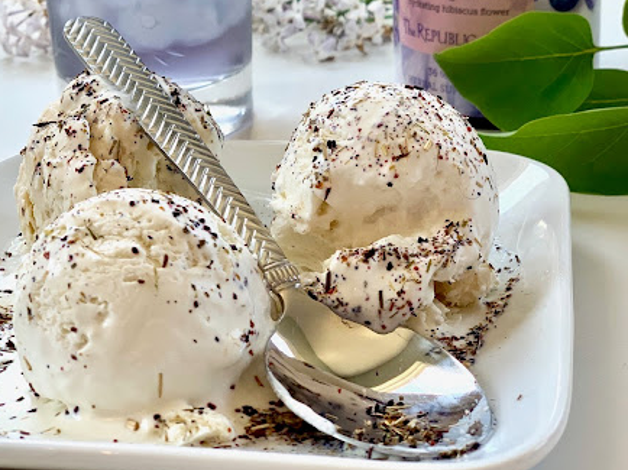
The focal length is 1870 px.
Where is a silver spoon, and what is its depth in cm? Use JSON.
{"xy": [307, 330], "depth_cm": 47.9}
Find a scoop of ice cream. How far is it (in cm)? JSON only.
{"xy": [138, 305], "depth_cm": 45.8}
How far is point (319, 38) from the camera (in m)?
0.737
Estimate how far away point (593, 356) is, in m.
0.490
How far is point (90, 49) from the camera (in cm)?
56.8
